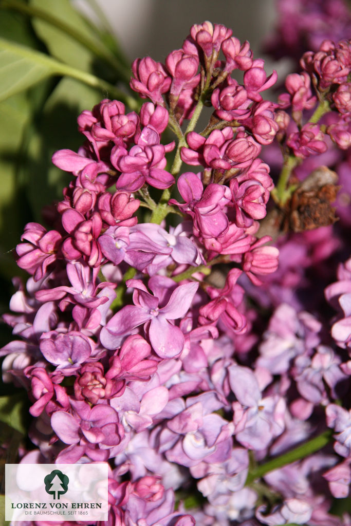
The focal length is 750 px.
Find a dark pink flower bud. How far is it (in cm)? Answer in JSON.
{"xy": [82, 237], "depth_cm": 15.4}
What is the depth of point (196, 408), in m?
0.176
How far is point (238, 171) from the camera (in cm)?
16.7
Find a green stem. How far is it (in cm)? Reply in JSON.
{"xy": [175, 169], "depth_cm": 17.2}
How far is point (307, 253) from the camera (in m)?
0.253
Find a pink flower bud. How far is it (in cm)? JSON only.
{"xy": [150, 79], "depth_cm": 16.8}
